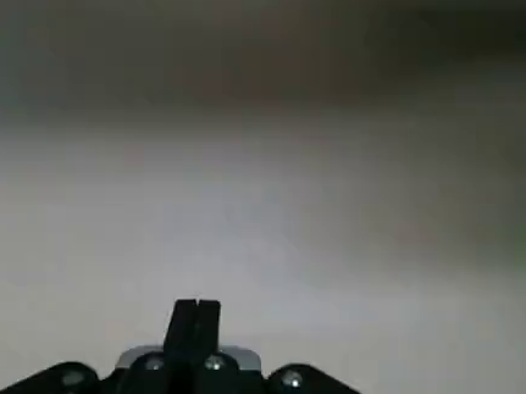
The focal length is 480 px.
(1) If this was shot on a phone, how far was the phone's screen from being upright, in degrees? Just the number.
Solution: 71
